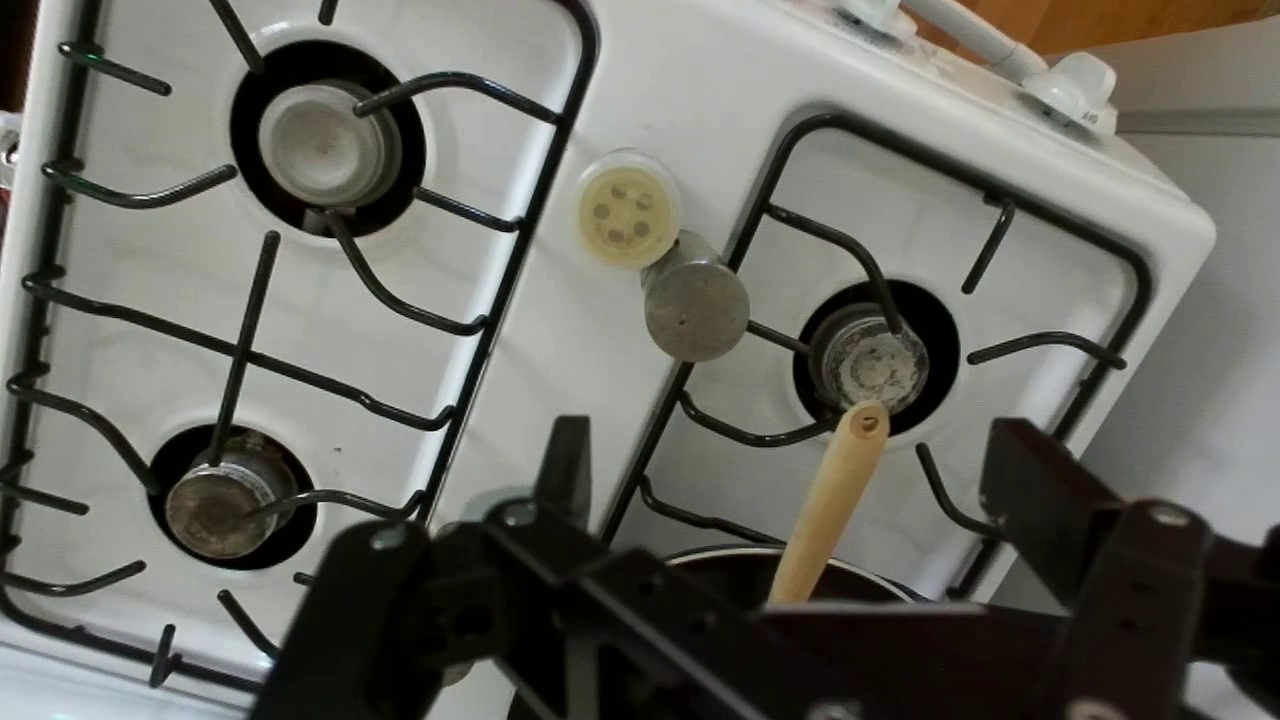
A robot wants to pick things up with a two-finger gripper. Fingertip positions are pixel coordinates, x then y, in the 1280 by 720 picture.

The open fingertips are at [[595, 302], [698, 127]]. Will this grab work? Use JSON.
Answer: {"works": true}

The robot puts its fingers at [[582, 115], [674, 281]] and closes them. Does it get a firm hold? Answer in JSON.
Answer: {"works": true}

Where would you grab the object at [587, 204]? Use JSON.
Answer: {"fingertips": [[548, 216], [701, 196]]}

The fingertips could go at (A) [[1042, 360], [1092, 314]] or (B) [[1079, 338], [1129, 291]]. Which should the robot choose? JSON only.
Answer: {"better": "A", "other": "finger_hits_object"}

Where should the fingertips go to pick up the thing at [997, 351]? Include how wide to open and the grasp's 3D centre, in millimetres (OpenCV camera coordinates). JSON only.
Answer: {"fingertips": [[1028, 297], [1043, 361]], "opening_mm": 41, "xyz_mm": [221, -19, 415]}

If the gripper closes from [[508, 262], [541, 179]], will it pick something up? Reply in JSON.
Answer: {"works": false, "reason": "blocked"}

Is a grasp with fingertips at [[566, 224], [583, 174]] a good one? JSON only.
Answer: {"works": false, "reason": "misses"}

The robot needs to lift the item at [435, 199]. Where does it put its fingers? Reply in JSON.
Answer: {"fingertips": [[466, 229], [483, 180]]}

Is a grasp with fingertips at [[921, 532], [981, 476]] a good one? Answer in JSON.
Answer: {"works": true}

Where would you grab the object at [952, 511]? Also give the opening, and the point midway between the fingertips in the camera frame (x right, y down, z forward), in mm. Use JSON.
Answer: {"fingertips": [[901, 485], [943, 459]], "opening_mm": 29, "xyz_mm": [166, 66, 442]}

